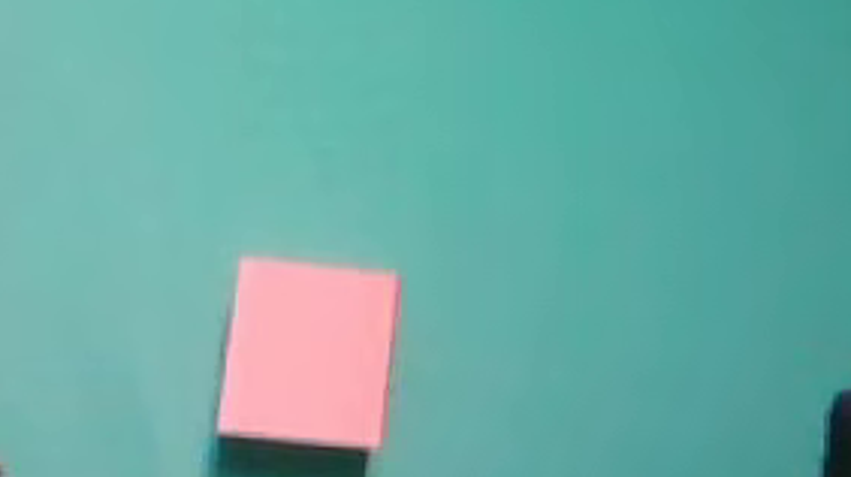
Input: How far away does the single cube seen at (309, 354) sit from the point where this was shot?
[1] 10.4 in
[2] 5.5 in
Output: 1
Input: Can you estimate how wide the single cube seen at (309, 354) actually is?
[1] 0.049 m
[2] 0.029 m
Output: 2
